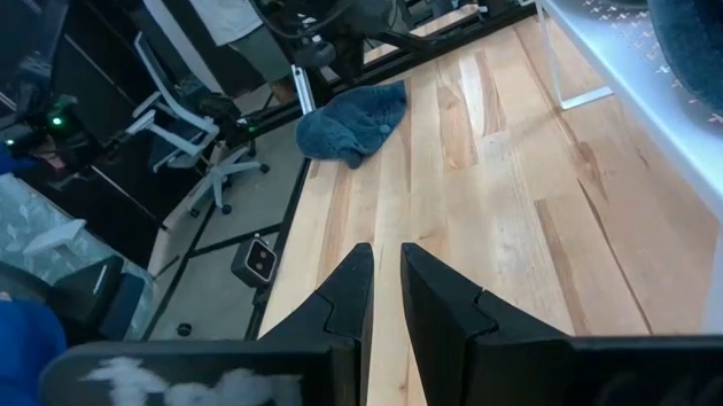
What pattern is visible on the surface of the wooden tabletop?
The tabletop shows joined planks in lighter and darker tones with visible wood grain.

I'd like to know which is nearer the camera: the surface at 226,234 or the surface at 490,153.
surface at 490,153

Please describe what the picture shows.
The picture shows a black two-fingered gripper over a wooden tabletop with a crumpled blue fabric item near its far edge, a white raised surface on the right, and a workspace with office furniture and equipment in the background.

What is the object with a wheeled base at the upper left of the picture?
It is an office chair with a light-coloured frame.

